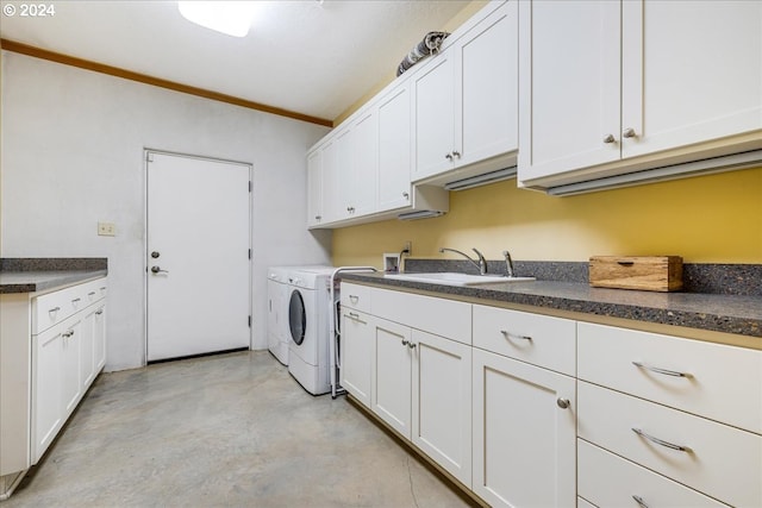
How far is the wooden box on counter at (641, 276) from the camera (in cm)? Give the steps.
Opposite edges: (588, 273), (683, 273)
Real size ~ 33.7 cm
Size in pixels = 683 - 588 = 95 px
Focal length ~ 330 px
Distance from the camera = focal length * real size / size in pixels = 330 * 33.7 / 95 = 117.1 cm
